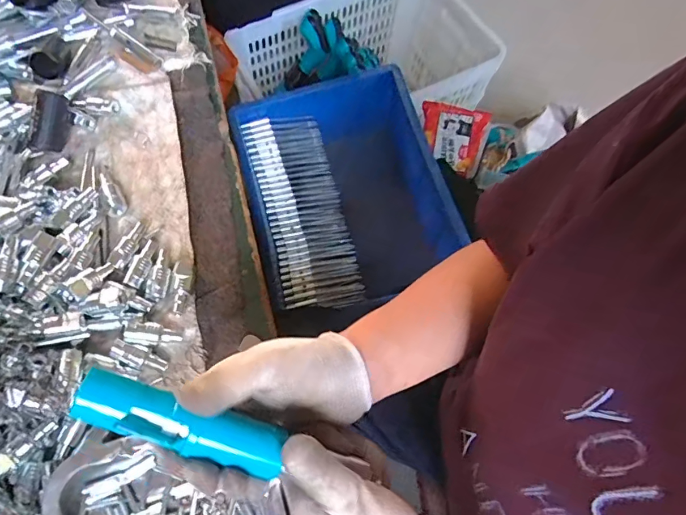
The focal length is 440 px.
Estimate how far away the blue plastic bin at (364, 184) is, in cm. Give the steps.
Opposite edges: (291, 91), (352, 324)
Actual size ≈ 40.1 cm
Size in the image = √((352 - 291)² + (324 - 91)²) = 241 px
Distance = focal length · actual size / size in the image = 440 · 40.1 / 241 = 73.2 cm
